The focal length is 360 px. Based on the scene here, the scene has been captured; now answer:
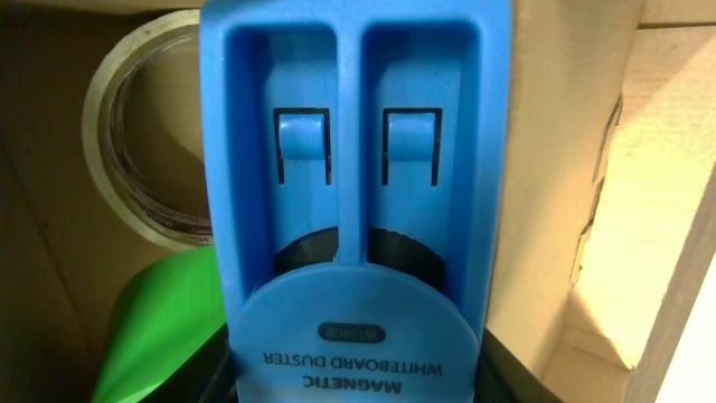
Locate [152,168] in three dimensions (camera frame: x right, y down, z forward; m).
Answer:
(-0.080, -0.013, 0.143)

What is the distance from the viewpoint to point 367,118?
0.218ft

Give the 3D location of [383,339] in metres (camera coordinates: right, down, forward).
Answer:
(0.005, 0.026, 0.068)

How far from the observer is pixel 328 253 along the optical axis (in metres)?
0.072

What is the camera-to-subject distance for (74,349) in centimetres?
15.1

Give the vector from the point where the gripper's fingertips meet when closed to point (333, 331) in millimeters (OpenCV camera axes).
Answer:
(-4, -10, -27)

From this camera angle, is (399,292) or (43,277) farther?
(43,277)

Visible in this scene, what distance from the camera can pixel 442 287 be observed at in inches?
2.92

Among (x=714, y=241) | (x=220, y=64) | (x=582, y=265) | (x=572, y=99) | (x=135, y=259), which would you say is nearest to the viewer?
(x=220, y=64)

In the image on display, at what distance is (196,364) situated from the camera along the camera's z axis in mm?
66

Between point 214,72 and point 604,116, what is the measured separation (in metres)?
0.161

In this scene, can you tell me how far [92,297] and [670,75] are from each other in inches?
10.30

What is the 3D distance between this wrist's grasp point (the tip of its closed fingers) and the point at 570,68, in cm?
9.3

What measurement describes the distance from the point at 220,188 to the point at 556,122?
9.2 cm

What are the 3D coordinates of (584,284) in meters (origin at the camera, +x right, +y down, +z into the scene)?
(0.130, 0.048, 0.203)

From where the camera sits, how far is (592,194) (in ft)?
0.585

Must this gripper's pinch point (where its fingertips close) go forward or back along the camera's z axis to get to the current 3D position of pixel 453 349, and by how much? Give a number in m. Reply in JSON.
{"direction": "back", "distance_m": 0.027}

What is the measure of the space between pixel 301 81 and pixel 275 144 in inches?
0.52

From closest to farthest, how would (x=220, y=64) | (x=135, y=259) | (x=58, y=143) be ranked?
(x=220, y=64), (x=58, y=143), (x=135, y=259)

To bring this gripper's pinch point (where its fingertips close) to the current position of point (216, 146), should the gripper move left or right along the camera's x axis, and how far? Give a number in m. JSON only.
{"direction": "left", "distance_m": 0.024}

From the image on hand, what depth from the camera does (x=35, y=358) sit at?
0.128m

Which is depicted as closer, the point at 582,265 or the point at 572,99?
the point at 572,99

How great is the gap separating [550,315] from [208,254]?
16.1 centimetres

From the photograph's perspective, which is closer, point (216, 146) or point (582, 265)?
point (216, 146)

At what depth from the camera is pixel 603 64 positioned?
12.6 centimetres

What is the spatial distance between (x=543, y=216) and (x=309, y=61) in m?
0.092

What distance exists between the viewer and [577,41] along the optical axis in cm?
9.8
